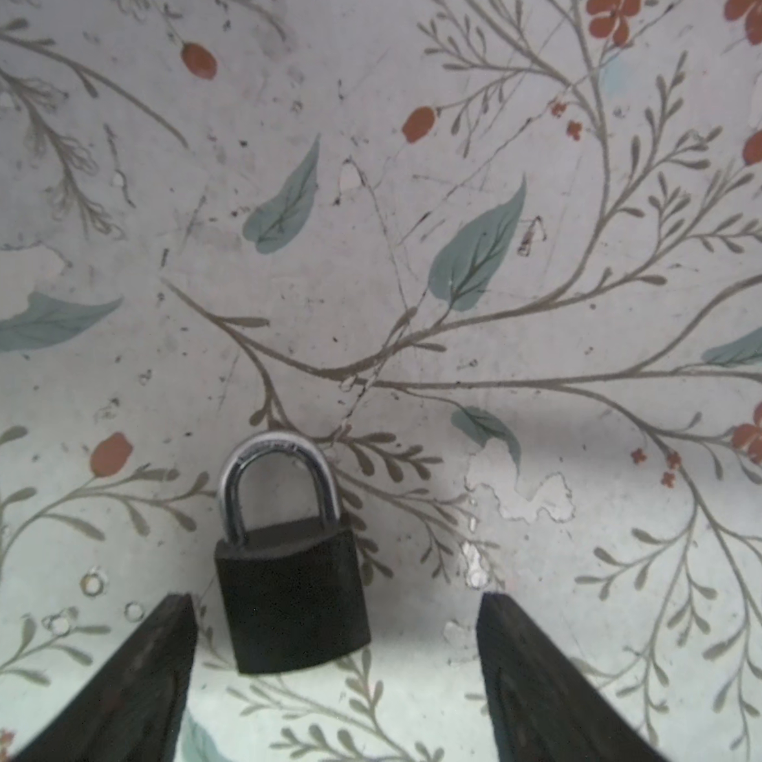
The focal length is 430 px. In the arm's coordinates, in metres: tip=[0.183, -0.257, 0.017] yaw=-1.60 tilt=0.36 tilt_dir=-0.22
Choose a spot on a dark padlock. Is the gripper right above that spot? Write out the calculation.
Dark padlock: pixel (289, 566)
Spot straight below the gripper: (331, 610)
Error right in the image ≈ -0.009 m
Error up in the image ≈ 0.011 m
Image right, in the arm's axes = (cos(yaw), sin(yaw)) = (cos(-1.60), sin(-1.60)) = (-0.029, -1.000)
Image up, in the arm's axes = (-sin(yaw), cos(yaw)) = (1.000, -0.029)
Move = error right × image right + error up × image up = -0.009 × (-0.029, -1.000) + 0.011 × (1.000, -0.029) = (0.011, 0.009) m
Target = tip + move = (0.183, -0.257) + (0.011, 0.009) = (0.194, -0.248) m
Length of the move = √(0.011² + 0.009²) = 0.014 m
Lined up (within 0.02 m)? 0.014 < 0.02, so yes
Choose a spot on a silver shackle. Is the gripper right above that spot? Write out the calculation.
Silver shackle: pixel (272, 442)
Spot straight below the gripper: (331, 610)
Error right in the image ≈ -0.013 m
Error up in the image ≈ 0.034 m
Image right, in the arm's axes = (cos(yaw), sin(yaw)) = (cos(-1.60), sin(-1.60)) = (-0.029, -1.000)
Image up, in the arm's axes = (-sin(yaw), cos(yaw)) = (1.000, -0.029)
Move = error right × image right + error up × image up = -0.013 × (-0.029, -1.000) + 0.034 × (1.000, -0.029) = (0.034, 0.012) m
Target = tip + move = (0.183, -0.257) + (0.034, 0.012) = (0.217, -0.245) m
Length of the move = √(0.034² + 0.012²) = 0.036 m
Lined up (within 0.02 m)? 0.036 ≥ 0.02, so no
